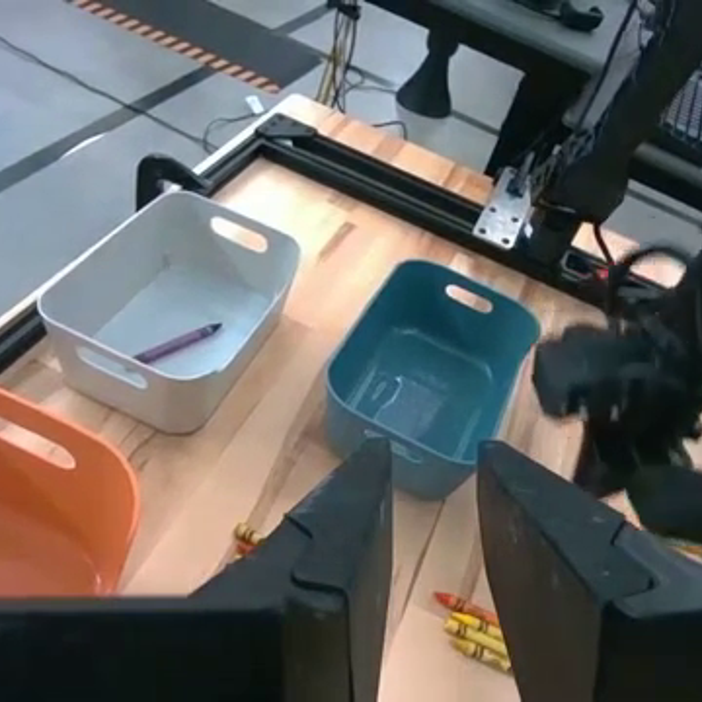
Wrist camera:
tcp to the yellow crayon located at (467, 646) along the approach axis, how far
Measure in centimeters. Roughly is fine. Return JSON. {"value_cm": 25}
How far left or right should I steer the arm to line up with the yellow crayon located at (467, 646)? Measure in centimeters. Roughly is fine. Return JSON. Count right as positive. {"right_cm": 5}
